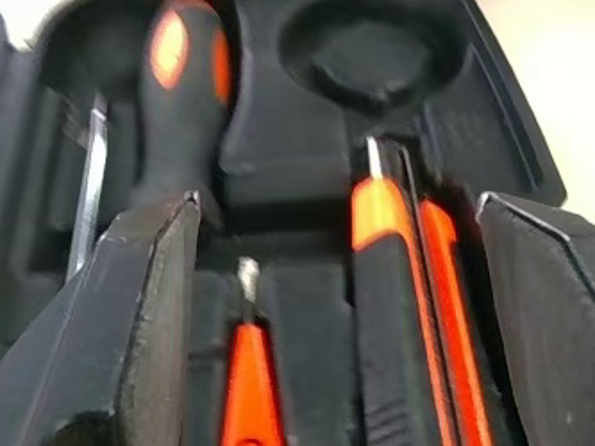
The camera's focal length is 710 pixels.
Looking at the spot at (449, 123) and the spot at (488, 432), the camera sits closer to the spot at (488, 432).
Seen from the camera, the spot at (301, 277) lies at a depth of 17.3 cm.
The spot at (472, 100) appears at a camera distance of 20.2 cm.
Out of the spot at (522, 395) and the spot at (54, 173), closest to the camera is the spot at (522, 395).
